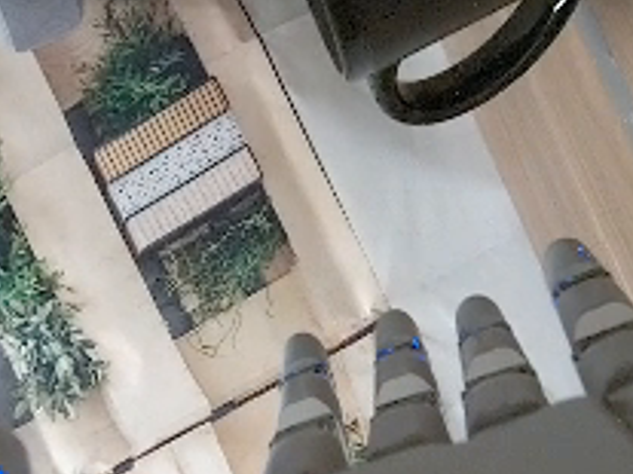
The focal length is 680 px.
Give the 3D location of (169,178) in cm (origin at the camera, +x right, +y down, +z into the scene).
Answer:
(-13.1, -4.6, 59.8)

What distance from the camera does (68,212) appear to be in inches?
23.61

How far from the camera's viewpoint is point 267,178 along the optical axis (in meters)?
0.593

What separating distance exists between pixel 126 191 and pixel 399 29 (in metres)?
0.454

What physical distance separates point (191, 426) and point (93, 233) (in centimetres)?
18.2

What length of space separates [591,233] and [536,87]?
0.087 m

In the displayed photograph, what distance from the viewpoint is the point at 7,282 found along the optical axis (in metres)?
0.605

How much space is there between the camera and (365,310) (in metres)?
0.594

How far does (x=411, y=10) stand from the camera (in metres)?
0.185

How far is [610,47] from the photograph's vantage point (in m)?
0.298

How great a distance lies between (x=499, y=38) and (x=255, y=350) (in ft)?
1.277

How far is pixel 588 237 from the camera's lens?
0.421m

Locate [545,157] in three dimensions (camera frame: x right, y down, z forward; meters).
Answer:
(0.145, -0.045, 0.442)

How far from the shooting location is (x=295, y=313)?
0.596m

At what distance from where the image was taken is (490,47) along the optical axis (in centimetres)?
27.0

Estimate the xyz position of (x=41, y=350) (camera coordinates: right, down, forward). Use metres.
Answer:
(-0.256, 0.097, 0.615)

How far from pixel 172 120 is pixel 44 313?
7.82 inches
